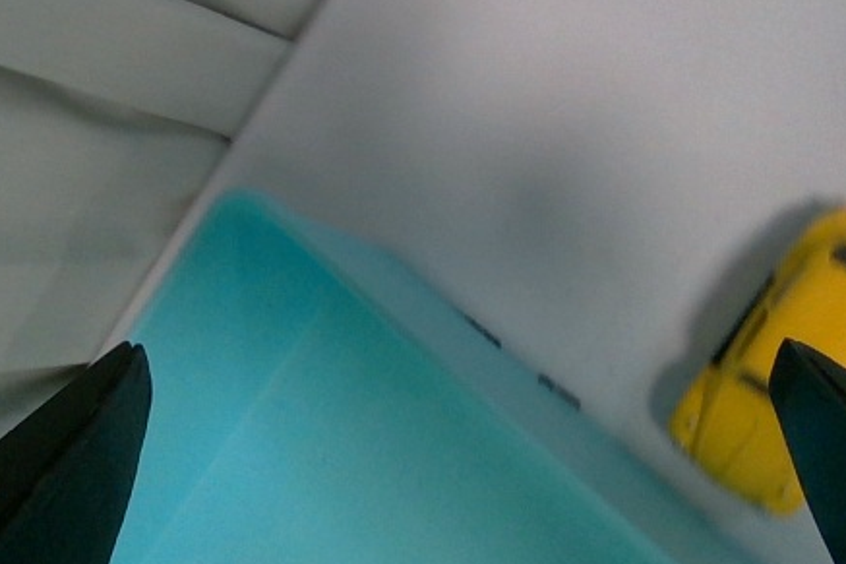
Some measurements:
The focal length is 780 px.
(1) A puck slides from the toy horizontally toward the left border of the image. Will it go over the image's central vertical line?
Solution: yes
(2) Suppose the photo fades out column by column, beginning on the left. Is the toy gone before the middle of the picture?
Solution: no
